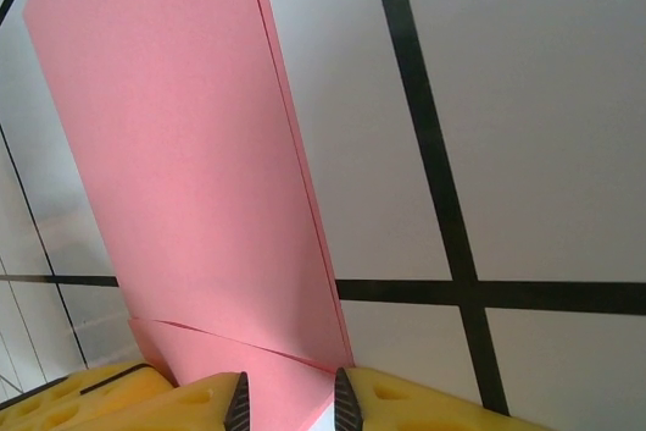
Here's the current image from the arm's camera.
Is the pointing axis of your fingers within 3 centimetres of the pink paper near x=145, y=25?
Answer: Nope.
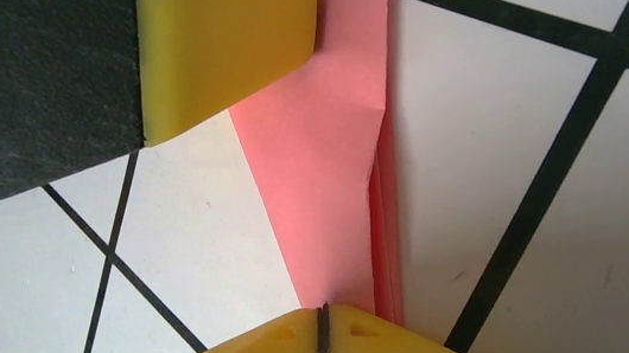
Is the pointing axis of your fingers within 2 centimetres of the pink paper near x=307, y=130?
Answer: Nope.
